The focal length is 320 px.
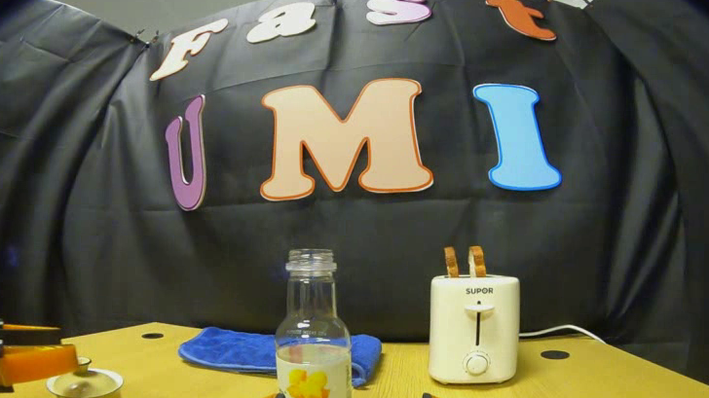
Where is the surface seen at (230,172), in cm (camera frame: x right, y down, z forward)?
(-30.9, -8.7, 73.4)

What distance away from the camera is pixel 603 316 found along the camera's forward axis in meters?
0.47

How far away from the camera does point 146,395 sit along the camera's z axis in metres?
0.25

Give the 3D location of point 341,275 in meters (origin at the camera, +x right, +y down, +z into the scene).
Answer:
(-0.028, 0.180, 0.619)

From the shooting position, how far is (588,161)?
0.55 meters

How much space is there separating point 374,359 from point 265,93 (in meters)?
0.75

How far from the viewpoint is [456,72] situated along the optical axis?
660 millimetres

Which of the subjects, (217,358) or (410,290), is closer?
(217,358)

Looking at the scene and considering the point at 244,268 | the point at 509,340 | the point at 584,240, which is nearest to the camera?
the point at 509,340

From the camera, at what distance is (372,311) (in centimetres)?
59.3

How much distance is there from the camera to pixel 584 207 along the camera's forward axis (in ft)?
1.73

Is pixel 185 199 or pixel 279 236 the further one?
pixel 185 199

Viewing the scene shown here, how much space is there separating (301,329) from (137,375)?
380mm

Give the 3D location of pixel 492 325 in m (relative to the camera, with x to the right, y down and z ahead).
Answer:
(0.174, 0.171, 0.325)

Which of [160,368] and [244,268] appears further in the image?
[244,268]

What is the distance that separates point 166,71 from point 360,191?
103.7cm

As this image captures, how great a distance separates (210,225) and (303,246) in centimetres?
26.8

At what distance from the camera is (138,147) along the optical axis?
868 millimetres

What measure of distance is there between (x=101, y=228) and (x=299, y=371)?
1.07 metres

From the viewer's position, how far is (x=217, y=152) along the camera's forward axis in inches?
29.85

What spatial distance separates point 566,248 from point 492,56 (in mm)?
552

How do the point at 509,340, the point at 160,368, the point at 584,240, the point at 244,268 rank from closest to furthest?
the point at 509,340
the point at 160,368
the point at 584,240
the point at 244,268

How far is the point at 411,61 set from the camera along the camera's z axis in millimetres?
692
